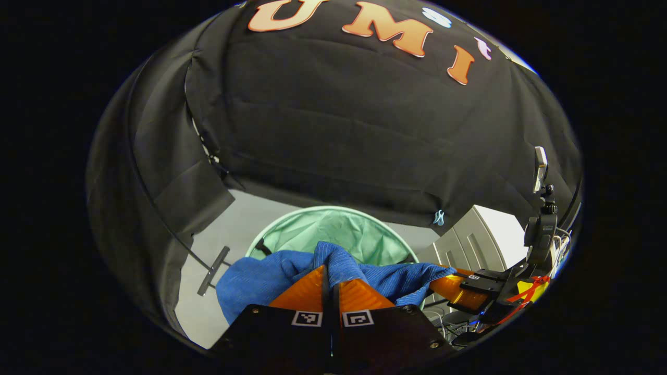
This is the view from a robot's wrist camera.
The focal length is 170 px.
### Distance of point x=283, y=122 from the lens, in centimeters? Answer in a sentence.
In camera coordinates, point x=283, y=122 has a depth of 62.1 centimeters.

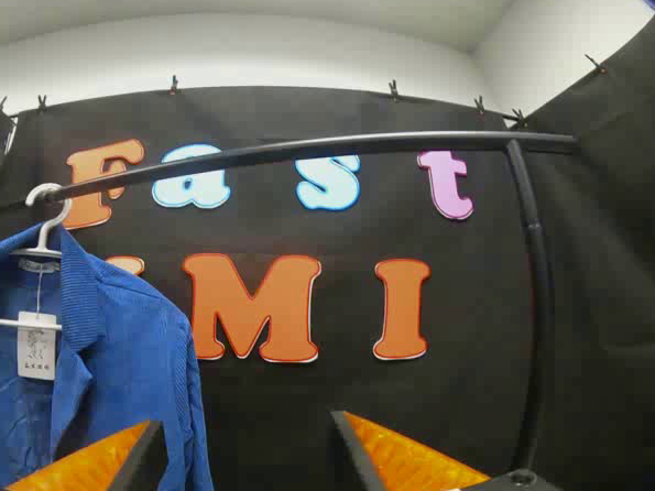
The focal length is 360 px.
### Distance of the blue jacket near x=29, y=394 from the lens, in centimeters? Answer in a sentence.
In camera coordinates, the blue jacket near x=29, y=394 has a depth of 28.8 centimeters.

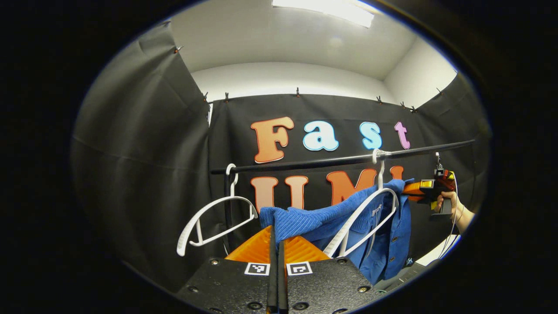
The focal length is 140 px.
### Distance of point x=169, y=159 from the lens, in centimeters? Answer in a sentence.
In camera coordinates, point x=169, y=159 has a depth of 47.1 centimeters.

